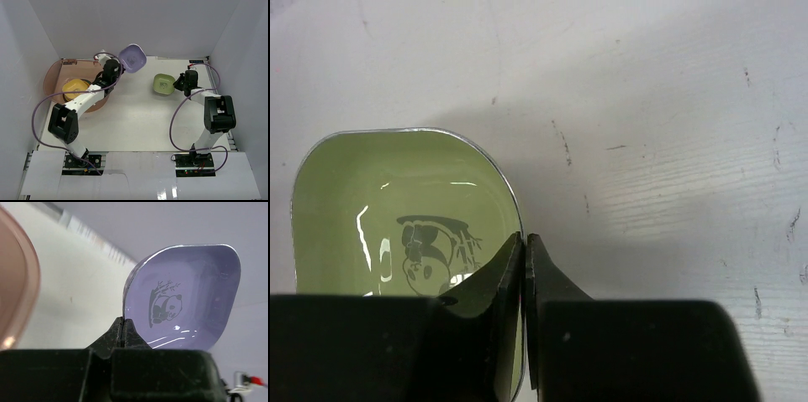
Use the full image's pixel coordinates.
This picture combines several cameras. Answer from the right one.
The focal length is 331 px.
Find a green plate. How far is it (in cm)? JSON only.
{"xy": [396, 218], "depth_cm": 19.6}
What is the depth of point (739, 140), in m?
0.172
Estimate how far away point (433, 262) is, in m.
0.191
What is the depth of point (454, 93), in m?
0.253
